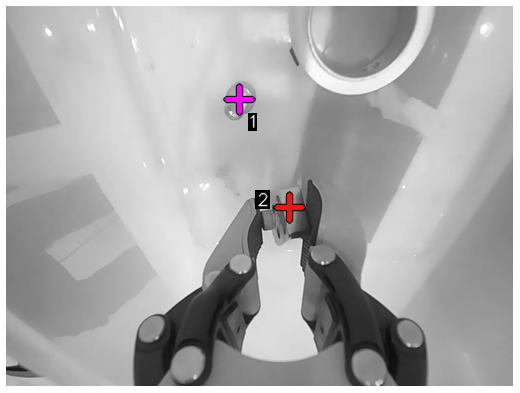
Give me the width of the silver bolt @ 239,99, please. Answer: 1.4 cm or so.
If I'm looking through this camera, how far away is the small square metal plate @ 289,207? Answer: 11.8 cm.
